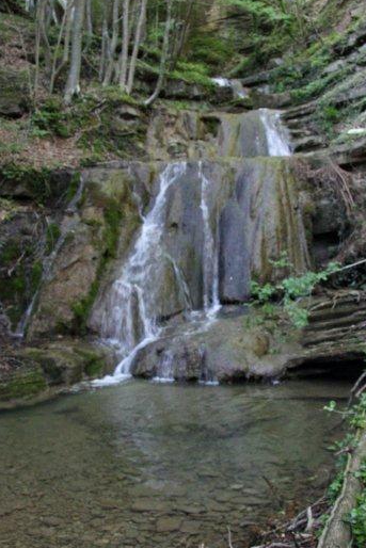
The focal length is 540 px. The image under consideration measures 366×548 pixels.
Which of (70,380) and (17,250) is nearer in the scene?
(70,380)

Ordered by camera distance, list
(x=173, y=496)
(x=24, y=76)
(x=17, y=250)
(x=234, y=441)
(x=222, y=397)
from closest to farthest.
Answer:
(x=173, y=496) < (x=234, y=441) < (x=222, y=397) < (x=17, y=250) < (x=24, y=76)

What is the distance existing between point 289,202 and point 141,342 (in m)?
4.52

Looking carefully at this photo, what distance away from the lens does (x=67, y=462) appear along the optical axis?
5.41 meters

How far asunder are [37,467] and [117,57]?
17097mm

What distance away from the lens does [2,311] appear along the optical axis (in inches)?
405

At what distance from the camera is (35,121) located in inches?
565

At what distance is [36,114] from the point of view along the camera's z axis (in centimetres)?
1435

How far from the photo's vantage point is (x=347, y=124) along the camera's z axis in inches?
594

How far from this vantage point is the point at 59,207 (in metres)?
11.9

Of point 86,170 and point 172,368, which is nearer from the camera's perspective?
point 172,368

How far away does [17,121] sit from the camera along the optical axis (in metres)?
14.5

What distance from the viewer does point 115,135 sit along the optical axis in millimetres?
15870

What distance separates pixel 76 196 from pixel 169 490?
27.9ft

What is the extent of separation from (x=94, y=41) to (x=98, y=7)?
353cm

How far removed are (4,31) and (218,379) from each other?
16.4m

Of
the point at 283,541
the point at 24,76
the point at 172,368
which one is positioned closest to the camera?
the point at 283,541

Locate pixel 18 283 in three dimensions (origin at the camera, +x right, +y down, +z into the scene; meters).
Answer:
(-3.21, 0.18, 10.60)

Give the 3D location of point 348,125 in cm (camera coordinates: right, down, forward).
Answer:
(453, -407, 1497)

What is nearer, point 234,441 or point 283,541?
point 283,541

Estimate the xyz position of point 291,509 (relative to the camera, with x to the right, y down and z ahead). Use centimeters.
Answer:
(82, 177, 400)

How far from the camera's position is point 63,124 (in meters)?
14.8

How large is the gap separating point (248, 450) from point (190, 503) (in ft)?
4.41
